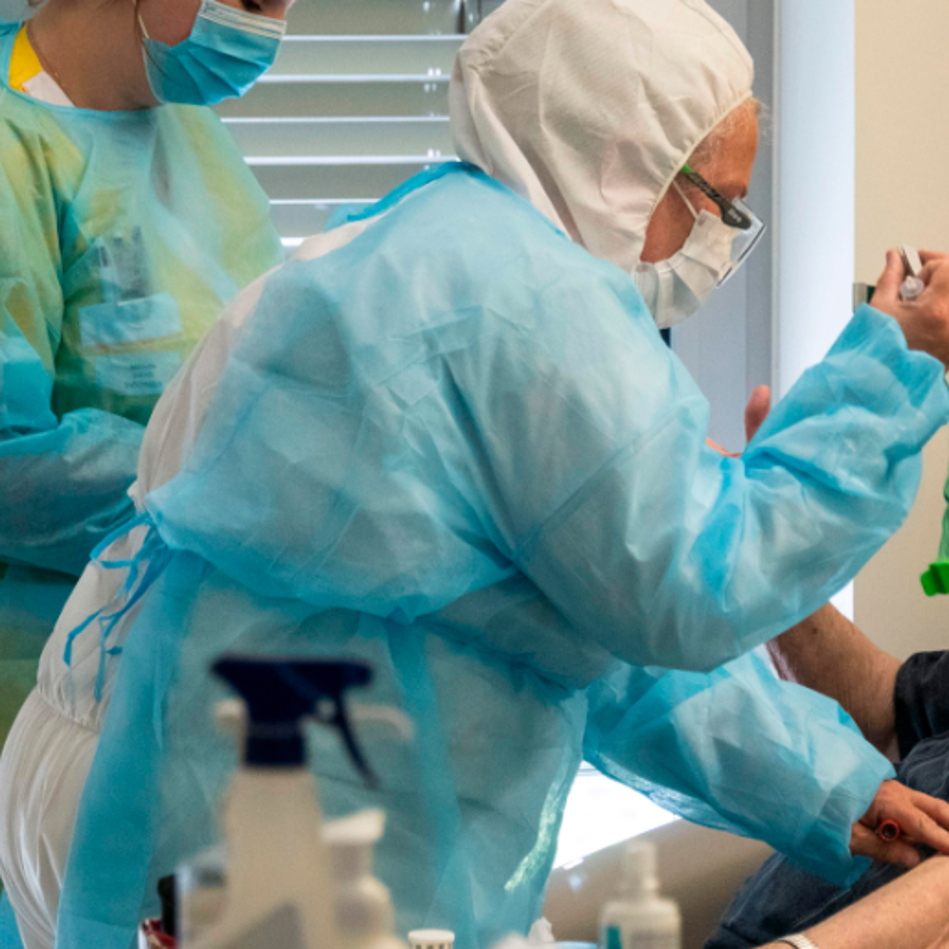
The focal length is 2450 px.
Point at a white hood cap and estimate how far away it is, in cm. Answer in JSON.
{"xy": [596, 96], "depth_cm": 176.5}
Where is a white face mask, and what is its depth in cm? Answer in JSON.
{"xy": [686, 269], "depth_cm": 189.0}
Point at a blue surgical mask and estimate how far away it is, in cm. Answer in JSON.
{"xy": [212, 54], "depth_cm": 221.3}
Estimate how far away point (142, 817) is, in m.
1.613
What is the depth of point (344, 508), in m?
1.591
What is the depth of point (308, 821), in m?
1.180
